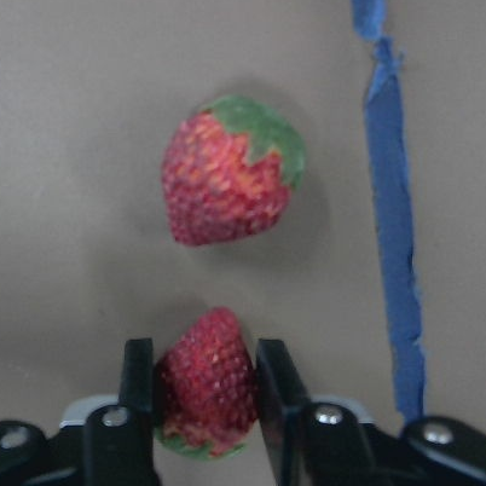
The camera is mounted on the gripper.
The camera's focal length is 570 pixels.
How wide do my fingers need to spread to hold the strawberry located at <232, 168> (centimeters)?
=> About 3 cm.
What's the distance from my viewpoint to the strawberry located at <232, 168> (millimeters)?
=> About 120 mm.
